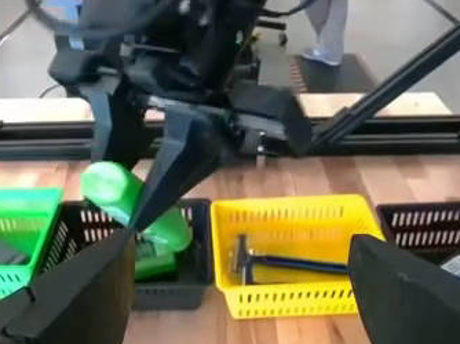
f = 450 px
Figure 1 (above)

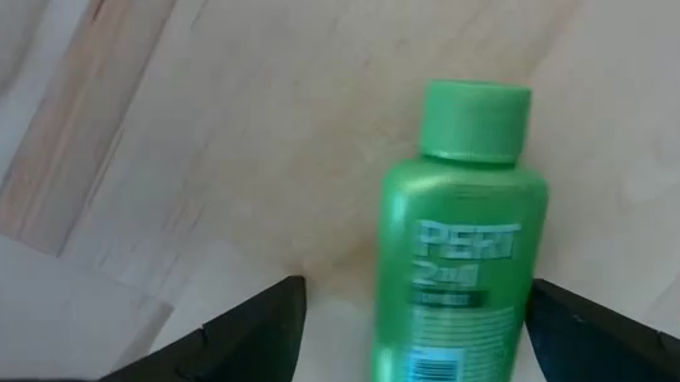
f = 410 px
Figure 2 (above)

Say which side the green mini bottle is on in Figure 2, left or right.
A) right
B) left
A)
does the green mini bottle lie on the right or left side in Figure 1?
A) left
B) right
A)
